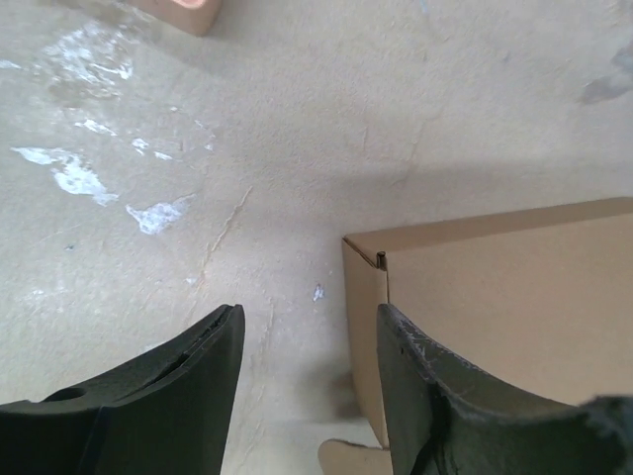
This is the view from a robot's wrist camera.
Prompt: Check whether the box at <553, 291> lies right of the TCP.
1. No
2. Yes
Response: 2.

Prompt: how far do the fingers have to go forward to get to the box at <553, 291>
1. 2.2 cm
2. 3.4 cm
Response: 2.

